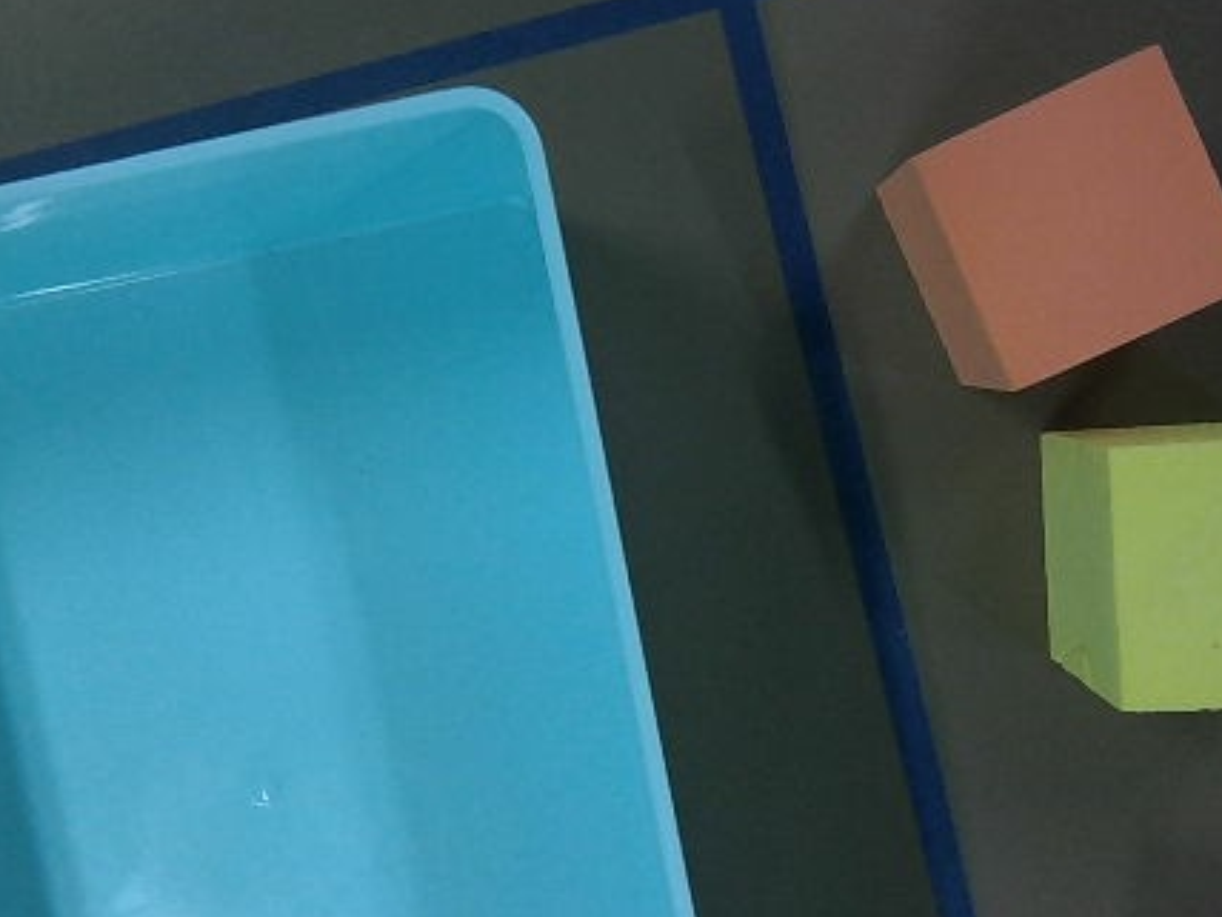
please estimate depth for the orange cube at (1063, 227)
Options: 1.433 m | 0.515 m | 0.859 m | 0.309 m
0.309 m

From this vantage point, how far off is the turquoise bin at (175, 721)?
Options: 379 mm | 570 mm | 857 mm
379 mm

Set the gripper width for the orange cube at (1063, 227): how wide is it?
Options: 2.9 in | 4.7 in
2.9 in

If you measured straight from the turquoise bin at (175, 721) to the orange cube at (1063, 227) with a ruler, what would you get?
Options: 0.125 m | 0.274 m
0.274 m

